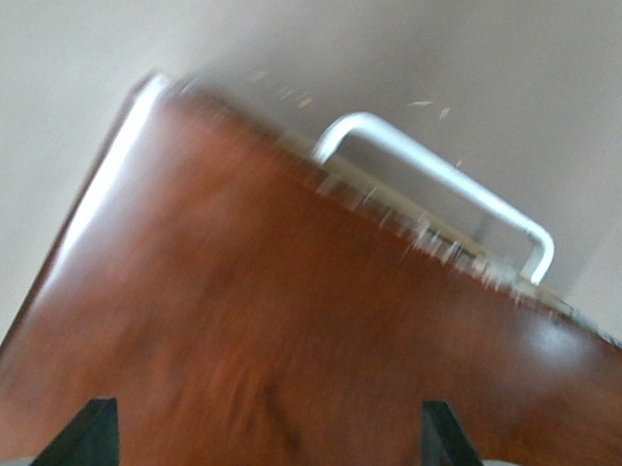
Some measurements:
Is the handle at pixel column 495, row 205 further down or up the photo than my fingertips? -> Up
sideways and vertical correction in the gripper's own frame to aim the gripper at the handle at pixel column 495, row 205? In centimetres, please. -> 18.8 centimetres to the right and 4.7 centimetres up
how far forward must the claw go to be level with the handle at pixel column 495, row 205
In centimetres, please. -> Approximately 31.8 centimetres
